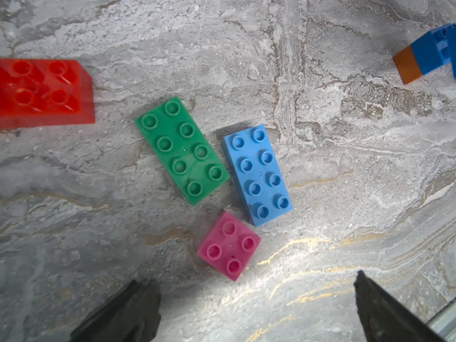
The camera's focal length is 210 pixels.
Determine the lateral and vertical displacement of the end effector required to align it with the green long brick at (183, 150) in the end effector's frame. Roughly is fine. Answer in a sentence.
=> Go 49 millimeters to the left and 38 millimeters up.
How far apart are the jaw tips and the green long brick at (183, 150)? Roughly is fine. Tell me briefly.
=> 91 millimeters.
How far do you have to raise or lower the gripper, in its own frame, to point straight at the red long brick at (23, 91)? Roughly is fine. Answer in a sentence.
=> In the end effector's frame, the vertical correction needed to align with the red long brick at (23, 91) is 73 millimeters up.
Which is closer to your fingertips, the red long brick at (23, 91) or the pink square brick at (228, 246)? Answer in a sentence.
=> The pink square brick, it's closer.
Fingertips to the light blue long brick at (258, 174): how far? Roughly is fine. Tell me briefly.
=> roughly 74 millimeters
